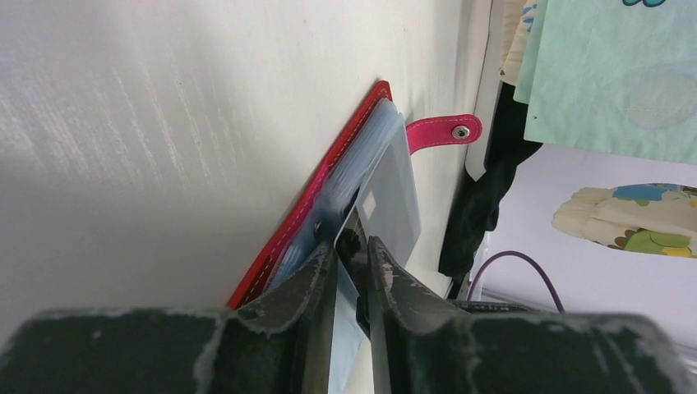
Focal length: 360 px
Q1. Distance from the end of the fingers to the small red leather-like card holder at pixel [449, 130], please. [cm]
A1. 9.4cm

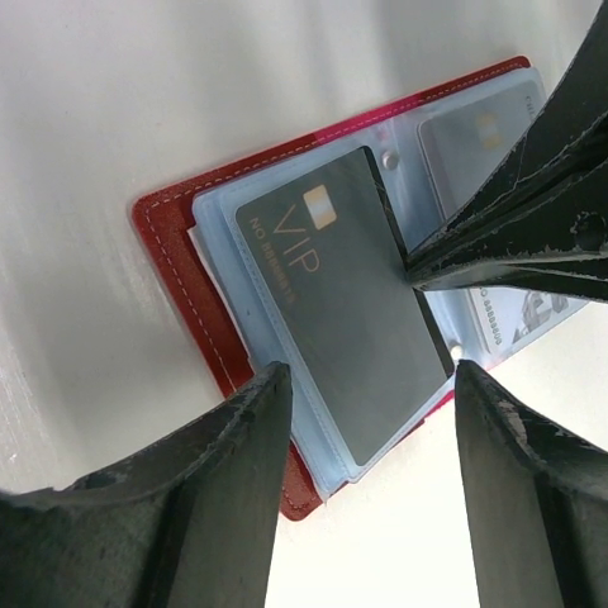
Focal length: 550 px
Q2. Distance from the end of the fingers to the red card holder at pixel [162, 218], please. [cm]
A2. 6.8cm

